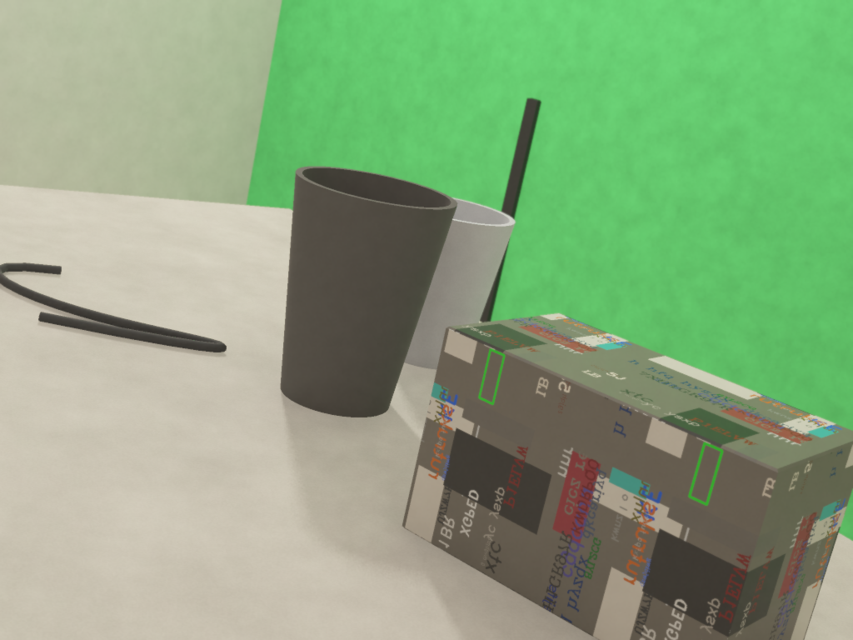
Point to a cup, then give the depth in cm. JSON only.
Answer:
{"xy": [356, 285], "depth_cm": 55.0}

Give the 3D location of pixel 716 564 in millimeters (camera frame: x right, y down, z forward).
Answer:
(89, 75, 391)

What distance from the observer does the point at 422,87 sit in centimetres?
365.4

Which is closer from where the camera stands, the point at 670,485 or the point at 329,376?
the point at 670,485

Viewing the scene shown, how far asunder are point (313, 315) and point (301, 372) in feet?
0.10

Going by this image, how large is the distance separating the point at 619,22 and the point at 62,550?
2997 millimetres

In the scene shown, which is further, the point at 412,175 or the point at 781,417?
the point at 412,175

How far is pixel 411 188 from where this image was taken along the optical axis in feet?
1.98

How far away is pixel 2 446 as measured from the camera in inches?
18.49

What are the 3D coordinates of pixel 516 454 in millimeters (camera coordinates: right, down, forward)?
(31, 46, 437)

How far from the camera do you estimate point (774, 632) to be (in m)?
0.42

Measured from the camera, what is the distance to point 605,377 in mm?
432

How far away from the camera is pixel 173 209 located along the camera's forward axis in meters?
0.91

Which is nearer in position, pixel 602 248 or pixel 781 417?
pixel 781 417

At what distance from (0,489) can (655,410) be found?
8.75 inches

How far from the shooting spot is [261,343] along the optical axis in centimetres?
65.1

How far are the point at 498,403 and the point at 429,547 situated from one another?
0.06 metres

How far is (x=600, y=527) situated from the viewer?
418 mm
